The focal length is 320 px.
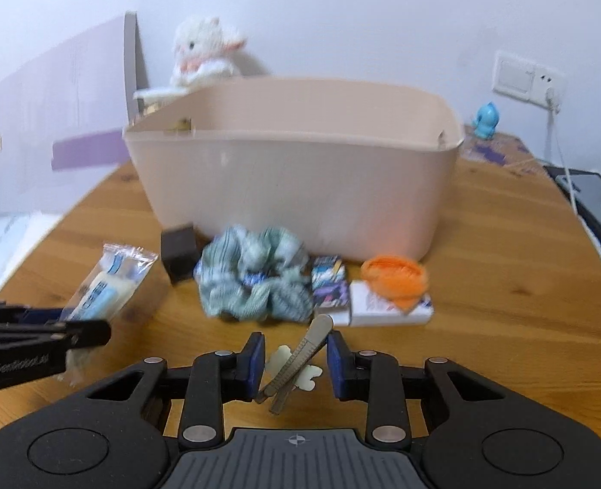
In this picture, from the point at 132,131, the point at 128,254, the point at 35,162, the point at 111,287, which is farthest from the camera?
the point at 35,162

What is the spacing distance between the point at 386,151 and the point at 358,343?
5.12 inches

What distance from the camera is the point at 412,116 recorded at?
1.113 ft

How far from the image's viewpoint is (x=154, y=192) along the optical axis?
0.273 m

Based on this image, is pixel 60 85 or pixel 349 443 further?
pixel 60 85

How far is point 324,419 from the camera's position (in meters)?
0.174

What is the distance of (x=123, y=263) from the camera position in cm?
22.4

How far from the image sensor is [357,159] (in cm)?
19.5

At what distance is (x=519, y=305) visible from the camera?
229 millimetres

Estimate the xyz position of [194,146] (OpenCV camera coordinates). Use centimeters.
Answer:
(-7.6, -7.2, 21.8)

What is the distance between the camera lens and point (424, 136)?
336 millimetres

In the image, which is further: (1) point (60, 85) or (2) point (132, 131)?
(1) point (60, 85)

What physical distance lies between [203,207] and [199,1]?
570 mm

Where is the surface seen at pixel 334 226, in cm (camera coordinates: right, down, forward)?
(2.5, -1.4, 23.9)

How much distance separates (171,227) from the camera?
0.992 ft

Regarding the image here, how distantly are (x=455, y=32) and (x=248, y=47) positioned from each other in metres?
0.417

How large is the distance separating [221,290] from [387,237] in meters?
0.127

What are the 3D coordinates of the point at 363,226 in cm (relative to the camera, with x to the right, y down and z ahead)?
(4.6, -1.3, 23.4)

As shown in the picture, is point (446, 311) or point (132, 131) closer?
point (446, 311)

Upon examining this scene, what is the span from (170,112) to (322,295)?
0.268m

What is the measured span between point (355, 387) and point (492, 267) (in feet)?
0.791

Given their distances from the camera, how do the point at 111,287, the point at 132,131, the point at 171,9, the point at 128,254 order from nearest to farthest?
the point at 111,287
the point at 128,254
the point at 132,131
the point at 171,9

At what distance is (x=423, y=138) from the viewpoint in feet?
1.114
